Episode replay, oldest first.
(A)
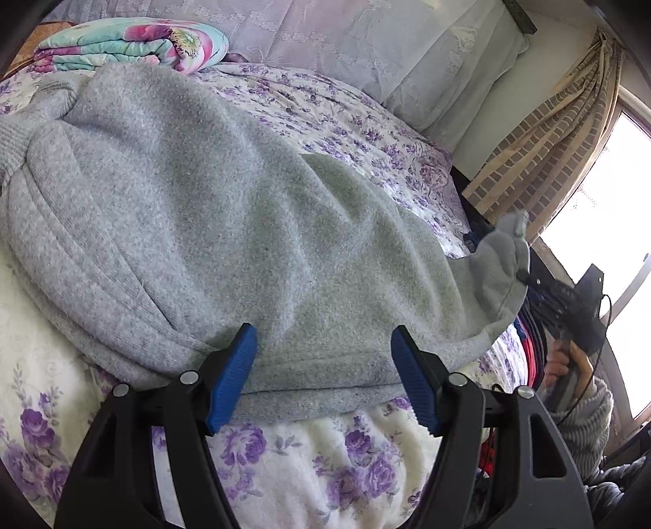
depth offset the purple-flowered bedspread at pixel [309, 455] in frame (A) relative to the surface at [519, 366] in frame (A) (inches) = -8
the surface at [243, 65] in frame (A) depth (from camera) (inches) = 20
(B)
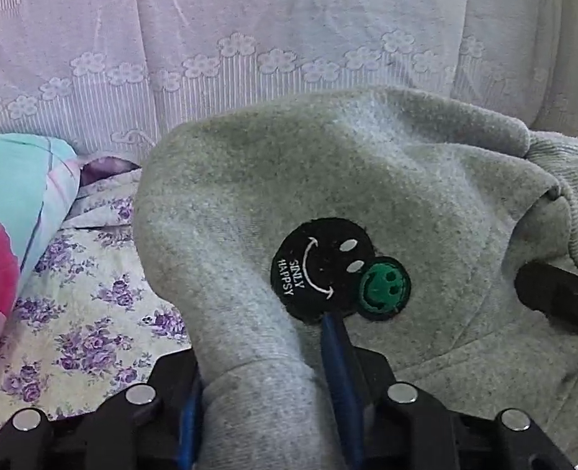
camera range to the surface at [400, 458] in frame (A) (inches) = 4
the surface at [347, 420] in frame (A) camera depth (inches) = 4
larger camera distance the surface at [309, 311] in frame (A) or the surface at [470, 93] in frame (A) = surface at [470, 93] in frame (A)
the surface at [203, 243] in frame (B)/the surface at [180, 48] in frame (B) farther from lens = surface at [180, 48] in frame (B)
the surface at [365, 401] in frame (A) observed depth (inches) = 5
